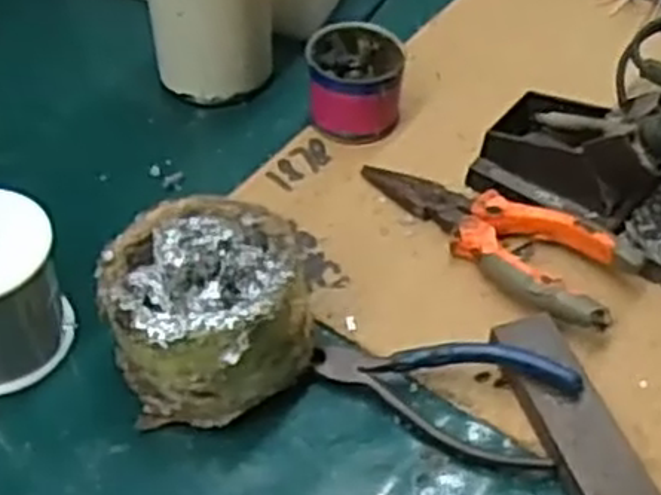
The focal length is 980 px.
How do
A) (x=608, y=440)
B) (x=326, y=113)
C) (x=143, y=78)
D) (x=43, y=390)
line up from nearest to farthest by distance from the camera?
(x=608, y=440)
(x=43, y=390)
(x=326, y=113)
(x=143, y=78)

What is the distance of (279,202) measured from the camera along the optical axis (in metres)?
0.533

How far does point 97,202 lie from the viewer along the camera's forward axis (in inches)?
21.07

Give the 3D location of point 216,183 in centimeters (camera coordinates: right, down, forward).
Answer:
(-6.4, -3.6, 55.1)

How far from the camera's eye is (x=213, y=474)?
429mm

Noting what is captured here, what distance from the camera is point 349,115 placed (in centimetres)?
55.3

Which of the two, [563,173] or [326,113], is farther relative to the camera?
[326,113]

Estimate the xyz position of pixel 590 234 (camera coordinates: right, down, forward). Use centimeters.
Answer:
(13.0, -0.7, 48.4)

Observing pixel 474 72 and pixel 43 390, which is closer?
pixel 43 390

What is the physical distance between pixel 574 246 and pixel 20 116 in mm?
340

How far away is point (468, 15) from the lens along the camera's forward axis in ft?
2.107

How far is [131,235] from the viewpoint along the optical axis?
17.48 inches

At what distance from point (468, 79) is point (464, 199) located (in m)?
0.123

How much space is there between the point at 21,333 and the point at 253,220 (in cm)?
11.6

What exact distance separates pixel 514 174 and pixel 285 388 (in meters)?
0.177

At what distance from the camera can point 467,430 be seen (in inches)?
17.24

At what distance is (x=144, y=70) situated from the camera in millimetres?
634

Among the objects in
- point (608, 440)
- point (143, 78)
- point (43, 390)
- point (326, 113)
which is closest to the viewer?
point (608, 440)

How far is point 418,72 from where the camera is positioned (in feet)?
2.002

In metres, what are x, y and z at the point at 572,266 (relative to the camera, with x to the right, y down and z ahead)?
(0.124, 0.010, 0.498)

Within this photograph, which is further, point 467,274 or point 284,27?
point 284,27

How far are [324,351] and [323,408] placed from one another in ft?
0.085

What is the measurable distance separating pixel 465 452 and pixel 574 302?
0.295 ft
